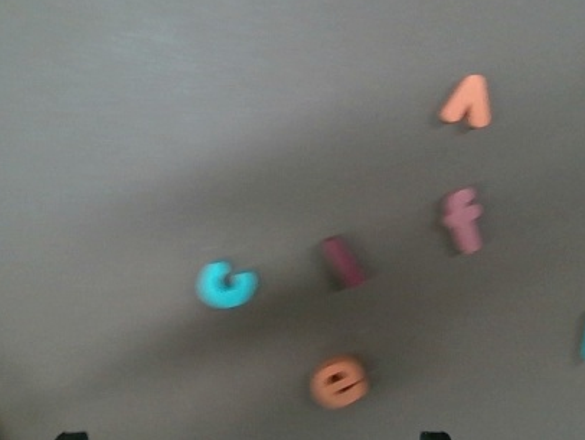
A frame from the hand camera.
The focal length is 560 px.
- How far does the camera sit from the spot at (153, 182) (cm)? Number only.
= 27.3
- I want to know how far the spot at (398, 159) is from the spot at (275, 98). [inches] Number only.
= 2.7
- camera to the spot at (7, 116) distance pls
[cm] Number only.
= 26.3
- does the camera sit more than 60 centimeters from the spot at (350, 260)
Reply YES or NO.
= NO
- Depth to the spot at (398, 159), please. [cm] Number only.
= 28.1
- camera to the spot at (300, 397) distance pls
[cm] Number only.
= 30.0
